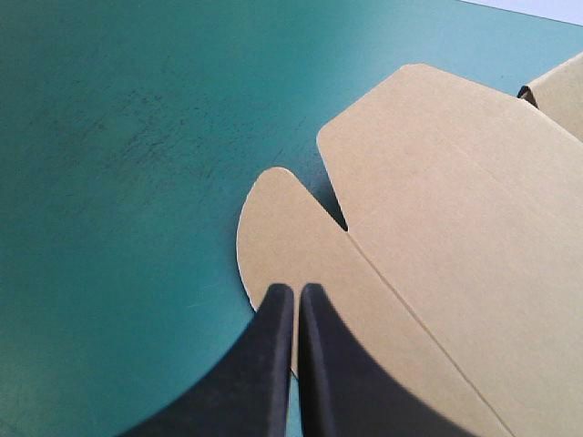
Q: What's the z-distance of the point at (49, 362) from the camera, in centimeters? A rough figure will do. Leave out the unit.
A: 35
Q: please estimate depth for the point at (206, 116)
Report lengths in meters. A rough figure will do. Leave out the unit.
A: 0.50
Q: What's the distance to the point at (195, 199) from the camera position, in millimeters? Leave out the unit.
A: 436
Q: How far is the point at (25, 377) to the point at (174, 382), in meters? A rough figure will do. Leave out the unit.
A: 0.11
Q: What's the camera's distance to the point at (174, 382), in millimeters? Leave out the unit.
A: 340
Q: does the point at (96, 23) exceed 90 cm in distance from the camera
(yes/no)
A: No
